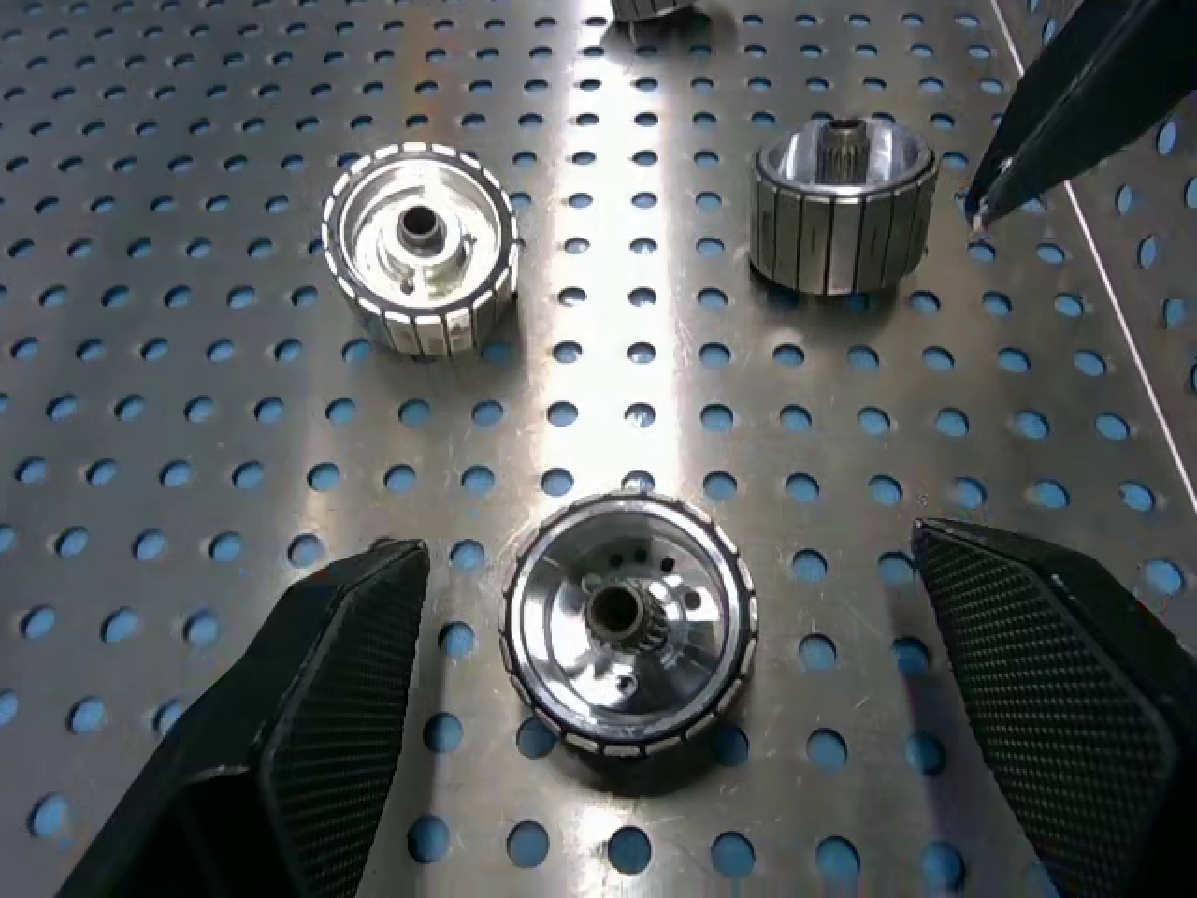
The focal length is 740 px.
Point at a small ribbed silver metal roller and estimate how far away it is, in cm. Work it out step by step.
Pixel: (846, 186)
Endpoints: (752, 207), (930, 207)
Size in pixels = 930 - 752 = 178 px
Real size ≈ 3.4 cm
Depth = focal length · real size / size in pixels = 740 · 3.4 / 178 = 14.1 cm
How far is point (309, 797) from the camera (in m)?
0.066
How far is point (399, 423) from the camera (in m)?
0.150
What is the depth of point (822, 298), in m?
0.159
